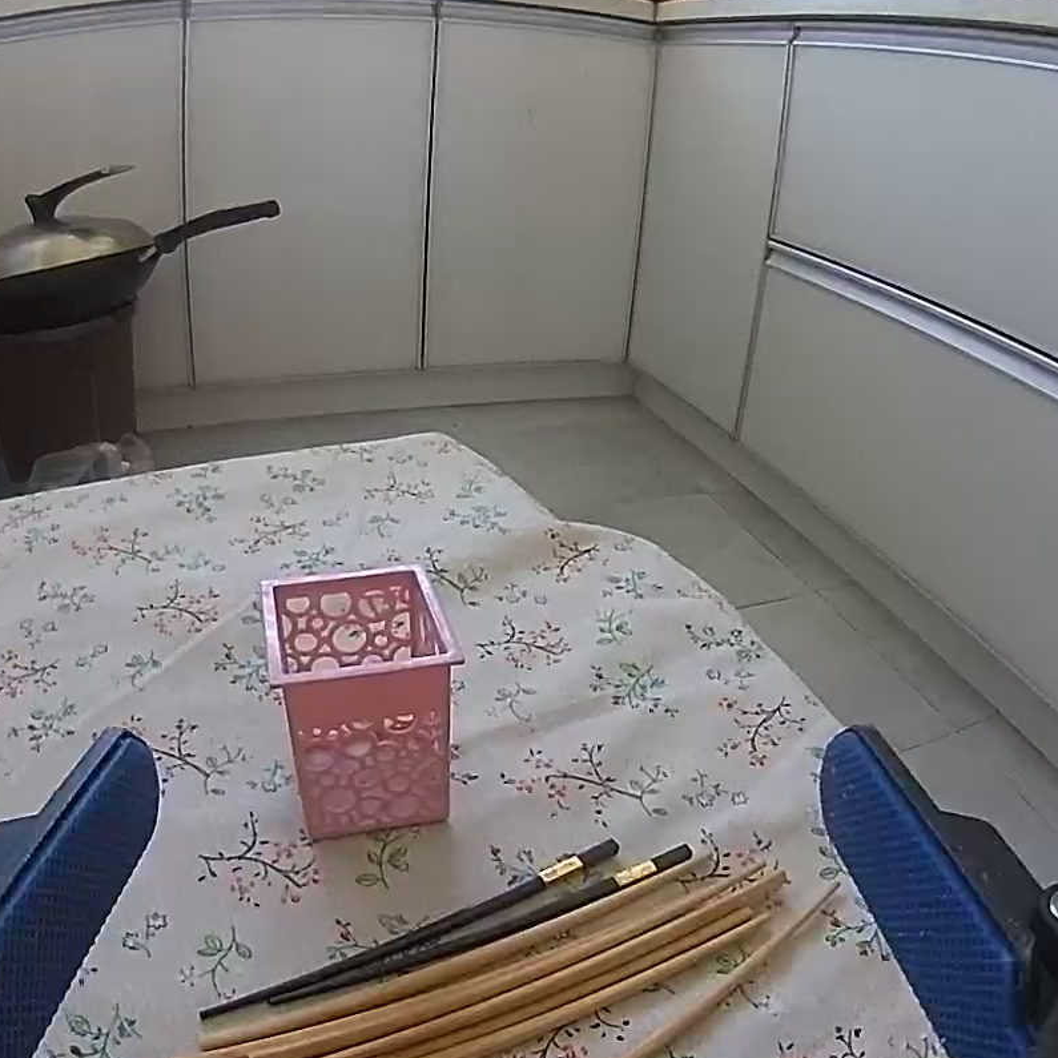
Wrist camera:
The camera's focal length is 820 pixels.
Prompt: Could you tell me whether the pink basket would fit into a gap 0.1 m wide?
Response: yep

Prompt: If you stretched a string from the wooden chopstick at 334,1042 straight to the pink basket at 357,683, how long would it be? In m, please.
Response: 0.144

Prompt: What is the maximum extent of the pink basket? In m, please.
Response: 0.119

